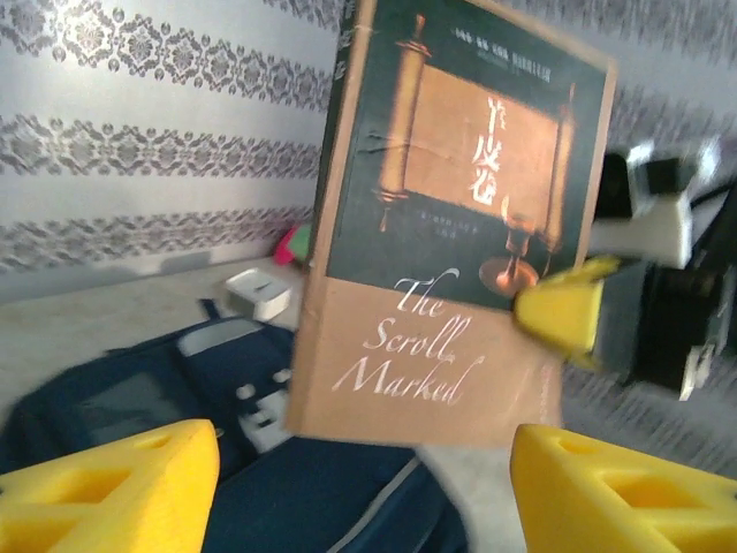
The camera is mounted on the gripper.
Query: For this photo, is the point at (378, 370) or the point at (302, 180) closer to the camera?
Result: The point at (378, 370).
Query: Quick one: the point at (460, 63) or the point at (690, 492), which is farther out from the camera?
Result: The point at (460, 63).
Query: Does the point at (564, 138) fall at a range of less than 0.5 meters from the camera? True or false?
Result: True.
Query: the depth at the point at (388, 229) (meters)?
Result: 0.191 meters.
Query: Tell me the distance between the camera and the point at (396, 22). Report lengths in meters.
Result: 0.193 meters.
Query: If you stretched a string from the point at (378, 370) straight to the point at (564, 138), how long would it be (meters)?
Result: 0.151 meters.
